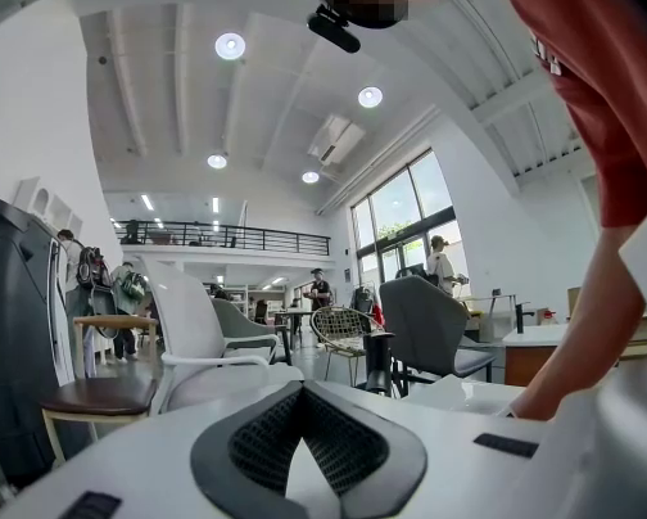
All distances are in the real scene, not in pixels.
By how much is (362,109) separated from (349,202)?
282.8 cm

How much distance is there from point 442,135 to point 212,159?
5517 millimetres

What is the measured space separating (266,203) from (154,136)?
4278 millimetres

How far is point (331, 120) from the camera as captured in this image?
4252mm

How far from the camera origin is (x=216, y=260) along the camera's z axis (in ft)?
17.149

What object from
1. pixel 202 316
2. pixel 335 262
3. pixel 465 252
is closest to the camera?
pixel 202 316

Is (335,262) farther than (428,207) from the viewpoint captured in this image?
Yes

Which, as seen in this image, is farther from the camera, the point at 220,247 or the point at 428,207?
the point at 220,247

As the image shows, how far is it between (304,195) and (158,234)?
5.154m

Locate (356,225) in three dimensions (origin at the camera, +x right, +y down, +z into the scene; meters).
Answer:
(1.136, -1.183, 6.756)

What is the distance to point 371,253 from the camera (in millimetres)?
5979

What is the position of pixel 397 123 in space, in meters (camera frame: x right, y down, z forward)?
(1.920, -3.448, 4.437)

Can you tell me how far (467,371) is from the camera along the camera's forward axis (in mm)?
592

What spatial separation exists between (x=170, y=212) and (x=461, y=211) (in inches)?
321.80

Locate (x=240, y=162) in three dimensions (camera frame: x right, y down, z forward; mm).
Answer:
(-2716, -3389, 5990)

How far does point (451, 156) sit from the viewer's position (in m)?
3.477

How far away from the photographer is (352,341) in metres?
1.223

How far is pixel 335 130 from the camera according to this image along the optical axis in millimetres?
4532

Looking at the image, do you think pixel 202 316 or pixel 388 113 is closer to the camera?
pixel 202 316

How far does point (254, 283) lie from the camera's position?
23.241ft

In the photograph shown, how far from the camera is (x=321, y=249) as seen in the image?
7095 millimetres

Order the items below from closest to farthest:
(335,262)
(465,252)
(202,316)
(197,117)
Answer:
(202,316), (465,252), (197,117), (335,262)

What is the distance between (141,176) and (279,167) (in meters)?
4.584
